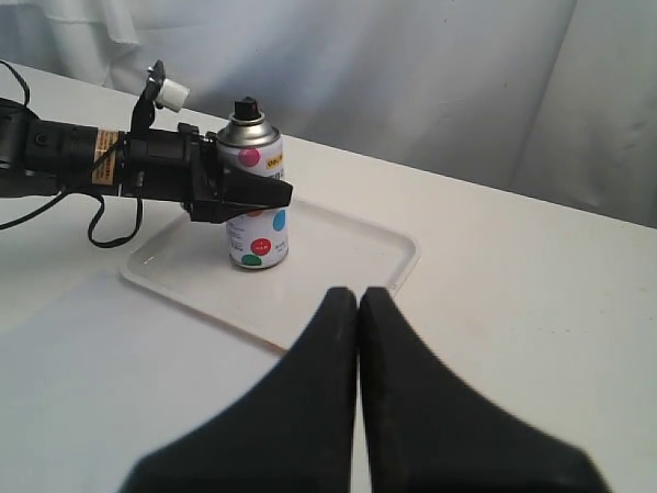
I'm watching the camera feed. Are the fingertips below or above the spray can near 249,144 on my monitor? below
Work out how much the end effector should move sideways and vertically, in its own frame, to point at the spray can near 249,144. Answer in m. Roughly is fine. left 0.08; down 0.04
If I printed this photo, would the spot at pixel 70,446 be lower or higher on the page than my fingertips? lower
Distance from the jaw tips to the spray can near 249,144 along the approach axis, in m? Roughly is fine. 0.34
